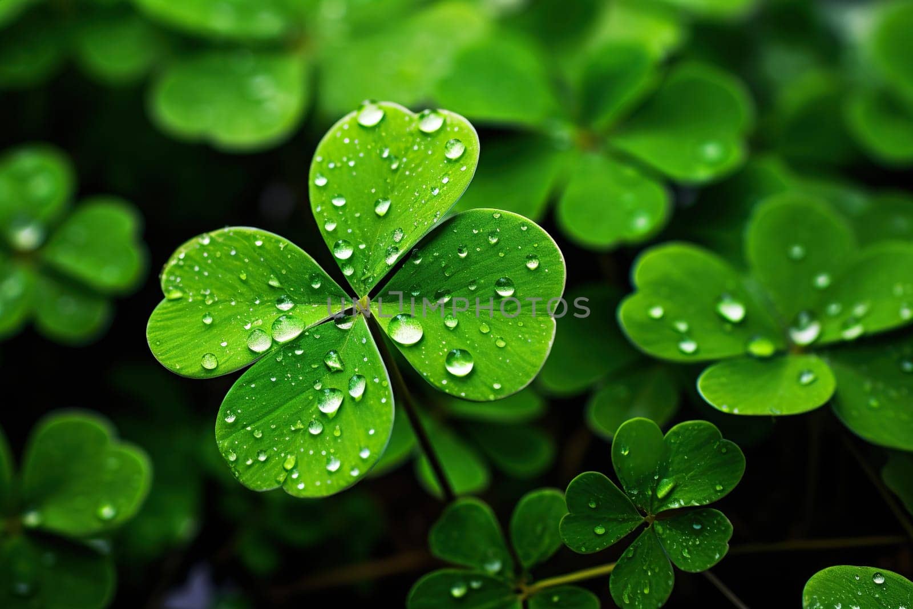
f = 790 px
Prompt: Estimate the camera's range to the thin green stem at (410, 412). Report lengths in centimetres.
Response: 7.0 centimetres

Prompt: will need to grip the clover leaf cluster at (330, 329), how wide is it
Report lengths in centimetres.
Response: 3.0 centimetres

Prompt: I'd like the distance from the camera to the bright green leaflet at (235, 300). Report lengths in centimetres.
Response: 6.8 centimetres

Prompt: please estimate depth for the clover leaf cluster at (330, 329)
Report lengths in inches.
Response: 2.7 inches

